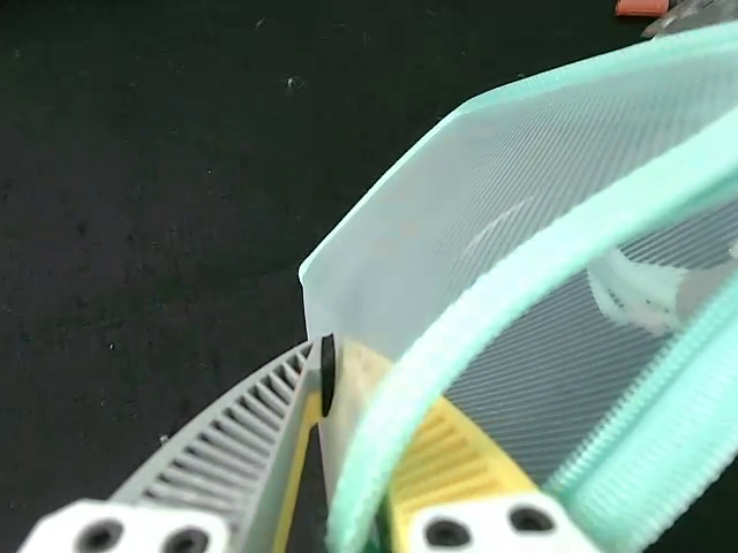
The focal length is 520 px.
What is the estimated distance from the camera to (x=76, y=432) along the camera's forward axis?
24.9cm

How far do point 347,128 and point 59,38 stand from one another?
15.1cm

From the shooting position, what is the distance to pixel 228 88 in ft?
0.829

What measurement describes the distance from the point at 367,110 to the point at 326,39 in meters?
0.039

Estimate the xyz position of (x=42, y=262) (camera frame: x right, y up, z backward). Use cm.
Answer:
(-15.2, 0.4, -25.4)

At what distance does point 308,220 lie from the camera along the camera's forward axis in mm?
246

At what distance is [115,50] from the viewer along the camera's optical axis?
258 millimetres

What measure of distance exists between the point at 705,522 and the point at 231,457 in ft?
0.774

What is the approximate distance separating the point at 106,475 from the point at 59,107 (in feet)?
0.585

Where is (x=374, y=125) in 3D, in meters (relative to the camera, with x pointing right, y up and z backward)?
(0.008, 0.068, -0.246)

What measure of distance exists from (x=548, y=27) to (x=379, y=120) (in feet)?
0.289

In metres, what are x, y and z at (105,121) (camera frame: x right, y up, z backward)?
(-0.122, 0.072, -0.256)

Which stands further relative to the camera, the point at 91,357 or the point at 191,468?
the point at 91,357

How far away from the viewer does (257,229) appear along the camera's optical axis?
0.248 m

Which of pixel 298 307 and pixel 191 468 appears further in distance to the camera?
pixel 298 307

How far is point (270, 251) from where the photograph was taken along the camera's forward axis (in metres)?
0.247

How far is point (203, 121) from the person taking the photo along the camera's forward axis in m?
0.252

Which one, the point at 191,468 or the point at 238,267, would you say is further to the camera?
the point at 238,267

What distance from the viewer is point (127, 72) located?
25.6 cm

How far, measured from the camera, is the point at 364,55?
9.79 inches

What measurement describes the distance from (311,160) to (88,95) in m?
0.115
